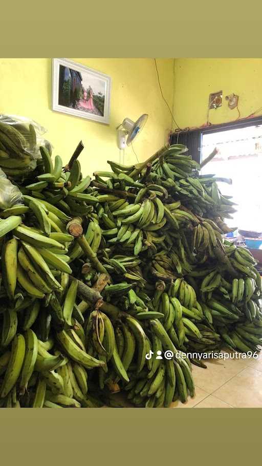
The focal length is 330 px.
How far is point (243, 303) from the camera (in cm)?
200.2
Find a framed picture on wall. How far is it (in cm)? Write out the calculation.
Pixel: (80, 90)
Edge pixels: (52, 67), (109, 115)
Size in the image = √((109 - 52)² + (115 - 67)²) = 75 px
Actual size ≈ 72.0 cm
Distance = focal length × actual size / size in the image = 330 × 72.0 / 75 = 316.8 cm
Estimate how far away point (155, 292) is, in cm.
183.0
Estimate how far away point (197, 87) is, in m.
3.983
